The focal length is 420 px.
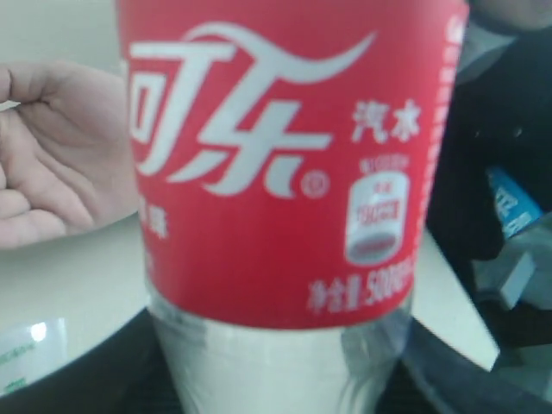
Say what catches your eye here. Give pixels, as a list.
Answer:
- red label (276,165)

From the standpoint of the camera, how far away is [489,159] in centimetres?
60.5

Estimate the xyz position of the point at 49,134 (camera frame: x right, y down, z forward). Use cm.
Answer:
(-12.1, -2.9, 23.0)

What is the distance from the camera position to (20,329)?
29.0 centimetres

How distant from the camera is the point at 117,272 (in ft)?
1.119

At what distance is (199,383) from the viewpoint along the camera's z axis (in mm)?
65

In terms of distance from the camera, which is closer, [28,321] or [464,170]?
[28,321]

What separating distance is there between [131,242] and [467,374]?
0.329 metres

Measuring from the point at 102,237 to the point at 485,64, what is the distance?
1.689 feet

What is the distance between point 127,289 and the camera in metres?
0.340

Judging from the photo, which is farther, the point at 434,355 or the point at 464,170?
the point at 464,170

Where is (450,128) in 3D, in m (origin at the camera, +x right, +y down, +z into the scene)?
(0.247, -0.083, 0.599)

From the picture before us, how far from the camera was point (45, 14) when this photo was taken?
39.6 centimetres

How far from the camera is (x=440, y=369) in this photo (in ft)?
0.209

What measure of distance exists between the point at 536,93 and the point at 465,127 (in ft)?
0.332

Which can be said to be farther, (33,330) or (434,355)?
(33,330)

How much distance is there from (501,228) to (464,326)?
0.462ft

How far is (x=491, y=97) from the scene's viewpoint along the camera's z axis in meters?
0.570
